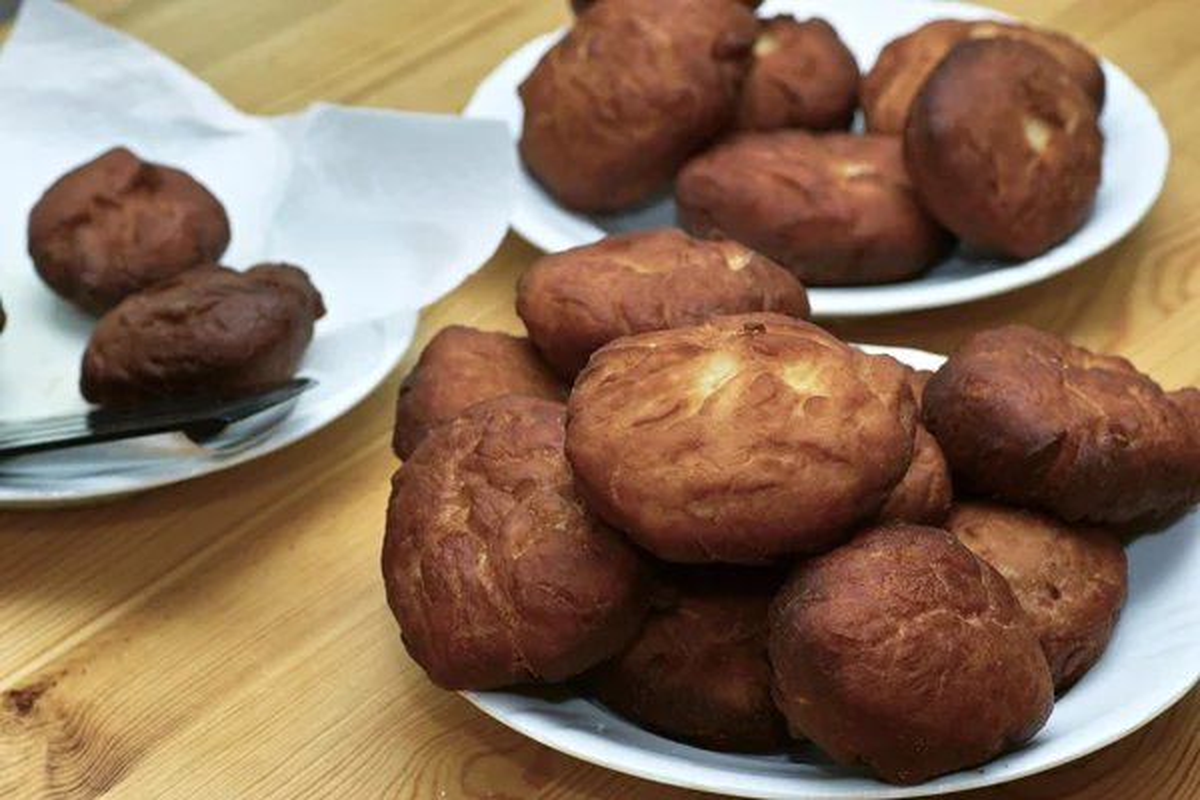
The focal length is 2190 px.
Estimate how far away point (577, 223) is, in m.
0.983
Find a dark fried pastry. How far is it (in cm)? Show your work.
Pixel: (739, 439)
Endpoints: (567, 443), (911, 435)
Span in the image = sqrt((911 - 567)^2 + (443 - 435)^2) = 344 px
Actual span ≈ 10.5 cm
Depth = focal length * actual span / span in the image = 2190 * 10.5 / 344 = 66.8 cm
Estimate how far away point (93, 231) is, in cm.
91.6
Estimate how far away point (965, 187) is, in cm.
91.5
